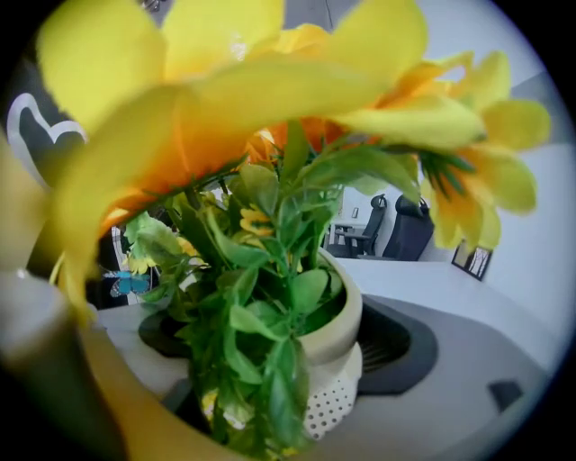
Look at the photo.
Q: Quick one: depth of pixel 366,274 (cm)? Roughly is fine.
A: 48 cm
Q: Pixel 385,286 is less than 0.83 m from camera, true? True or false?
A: true
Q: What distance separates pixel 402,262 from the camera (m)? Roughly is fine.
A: 0.55 m
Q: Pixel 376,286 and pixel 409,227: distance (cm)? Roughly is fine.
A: 70 cm
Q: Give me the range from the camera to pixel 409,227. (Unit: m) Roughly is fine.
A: 0.76 m
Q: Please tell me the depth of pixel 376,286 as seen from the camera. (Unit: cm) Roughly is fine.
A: 40 cm
